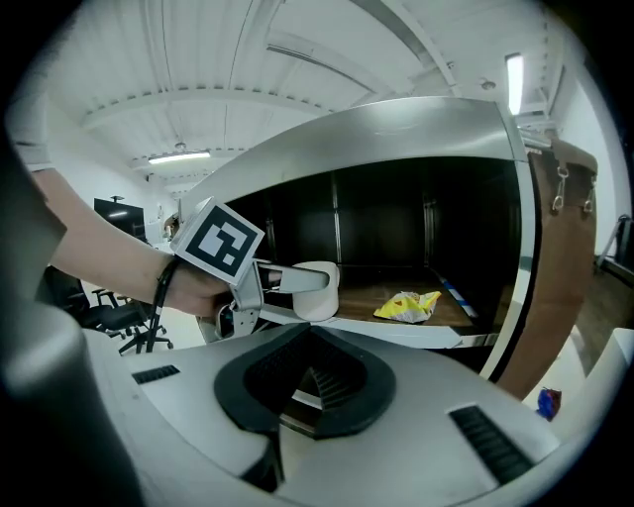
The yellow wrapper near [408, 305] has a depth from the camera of 0.197 metres.
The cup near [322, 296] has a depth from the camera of 0.244 metres.
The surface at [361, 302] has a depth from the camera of 0.297 metres.
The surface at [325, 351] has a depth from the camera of 0.084 metres.
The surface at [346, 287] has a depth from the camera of 0.389 metres.
